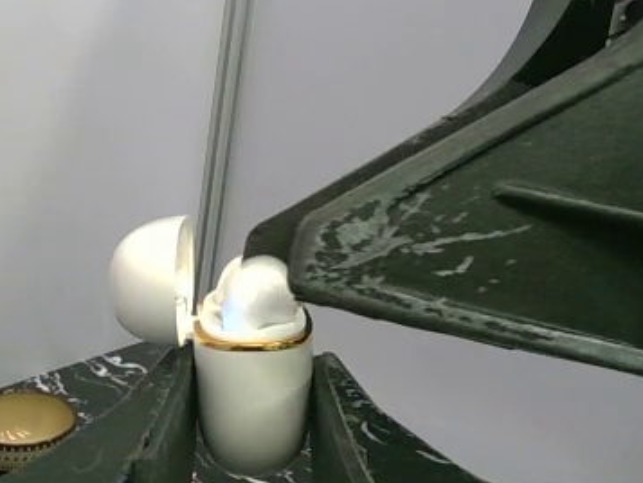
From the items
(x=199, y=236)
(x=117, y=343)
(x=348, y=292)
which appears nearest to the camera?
(x=348, y=292)

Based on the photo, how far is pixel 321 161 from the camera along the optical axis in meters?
0.97

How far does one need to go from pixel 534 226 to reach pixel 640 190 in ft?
0.07

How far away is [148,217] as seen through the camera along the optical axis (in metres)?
0.98

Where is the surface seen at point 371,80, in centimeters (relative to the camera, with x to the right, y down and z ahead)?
(6.3, -20.6, 92.2)

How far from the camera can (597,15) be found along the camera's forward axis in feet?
0.58

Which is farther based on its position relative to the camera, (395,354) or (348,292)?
(395,354)

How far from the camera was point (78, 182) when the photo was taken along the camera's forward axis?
33.48 inches

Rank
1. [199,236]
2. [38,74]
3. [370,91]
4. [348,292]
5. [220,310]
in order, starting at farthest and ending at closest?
[199,236]
[370,91]
[38,74]
[220,310]
[348,292]

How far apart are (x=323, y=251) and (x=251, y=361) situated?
0.087 feet

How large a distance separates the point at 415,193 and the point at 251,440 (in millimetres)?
52

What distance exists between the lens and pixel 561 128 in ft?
0.39

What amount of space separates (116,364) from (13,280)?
0.20 meters

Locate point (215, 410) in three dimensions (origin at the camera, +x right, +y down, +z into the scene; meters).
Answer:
(-0.019, 0.030, 0.123)

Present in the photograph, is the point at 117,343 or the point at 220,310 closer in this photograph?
the point at 220,310

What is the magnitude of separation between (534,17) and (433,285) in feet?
0.35

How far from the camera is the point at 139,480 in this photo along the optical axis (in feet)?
0.26

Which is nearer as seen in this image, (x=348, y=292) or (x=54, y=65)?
(x=348, y=292)

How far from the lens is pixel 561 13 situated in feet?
0.57

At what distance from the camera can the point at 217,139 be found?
3.409ft

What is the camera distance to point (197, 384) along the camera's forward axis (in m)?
0.13

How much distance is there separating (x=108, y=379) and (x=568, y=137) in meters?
0.87

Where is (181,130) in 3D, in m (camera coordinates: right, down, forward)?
(-0.199, -0.156, 0.988)
